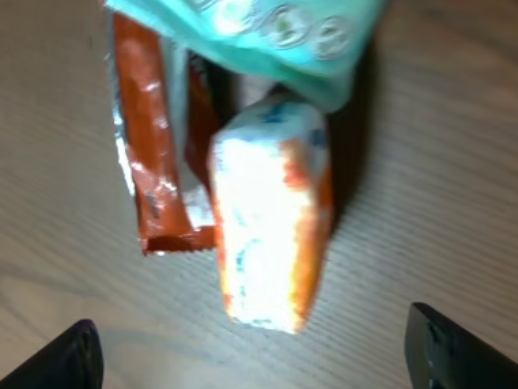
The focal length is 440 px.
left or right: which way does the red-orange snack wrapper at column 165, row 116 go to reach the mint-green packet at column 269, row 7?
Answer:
right
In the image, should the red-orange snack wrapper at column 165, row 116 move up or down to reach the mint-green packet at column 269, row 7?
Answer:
up
